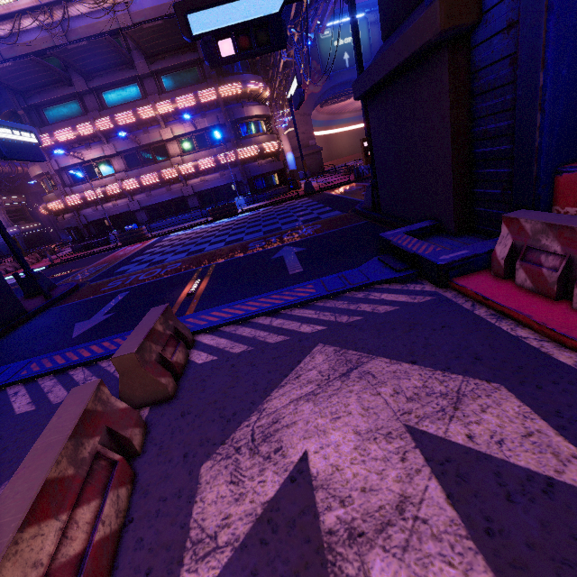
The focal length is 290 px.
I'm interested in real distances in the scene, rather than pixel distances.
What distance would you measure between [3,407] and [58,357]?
126cm

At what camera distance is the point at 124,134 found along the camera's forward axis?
22.2 metres

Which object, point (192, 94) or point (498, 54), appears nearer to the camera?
point (498, 54)

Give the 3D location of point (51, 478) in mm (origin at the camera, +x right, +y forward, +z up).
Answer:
(-1714, 2090, -1375)

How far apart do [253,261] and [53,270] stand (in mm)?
19226

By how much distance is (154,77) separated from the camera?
76.5 feet

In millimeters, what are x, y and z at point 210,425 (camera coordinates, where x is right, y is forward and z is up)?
(-872, 3227, -1528)

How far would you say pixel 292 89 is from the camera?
18.8m

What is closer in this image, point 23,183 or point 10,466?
point 10,466

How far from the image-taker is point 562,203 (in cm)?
418

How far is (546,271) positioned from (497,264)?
2.50 ft

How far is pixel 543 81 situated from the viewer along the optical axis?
371cm

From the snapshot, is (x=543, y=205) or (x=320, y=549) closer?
(x=320, y=549)

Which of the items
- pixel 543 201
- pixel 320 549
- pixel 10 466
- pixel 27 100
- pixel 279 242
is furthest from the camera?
pixel 27 100

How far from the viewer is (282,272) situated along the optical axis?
24.2 ft

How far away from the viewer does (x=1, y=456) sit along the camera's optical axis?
11.9 ft

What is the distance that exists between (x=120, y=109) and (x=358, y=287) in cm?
2756

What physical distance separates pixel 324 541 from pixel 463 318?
10.1ft

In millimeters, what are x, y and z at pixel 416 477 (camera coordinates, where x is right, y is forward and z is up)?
(979, 2199, -1440)

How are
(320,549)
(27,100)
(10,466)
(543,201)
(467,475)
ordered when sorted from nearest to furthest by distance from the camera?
(320,549), (467,475), (10,466), (543,201), (27,100)

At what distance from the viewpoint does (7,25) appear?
68.1 feet

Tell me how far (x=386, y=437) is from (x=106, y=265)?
58.6ft

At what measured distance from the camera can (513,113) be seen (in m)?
4.43
